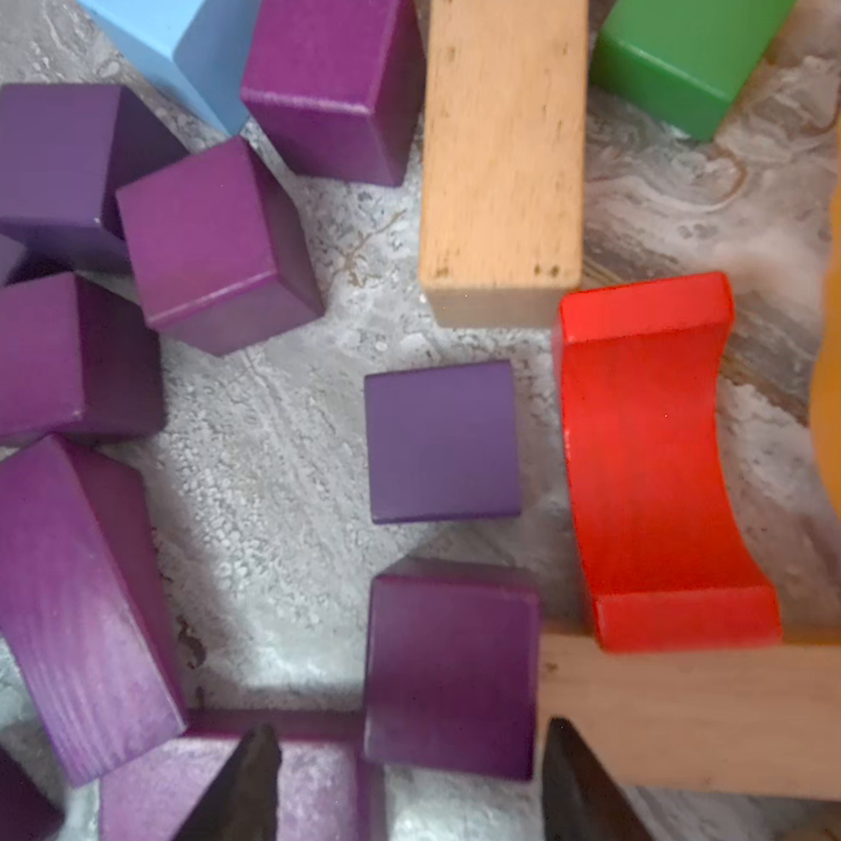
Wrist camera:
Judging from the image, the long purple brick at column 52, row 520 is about 63 millimetres long.
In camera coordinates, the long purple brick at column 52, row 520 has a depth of 119 millimetres.
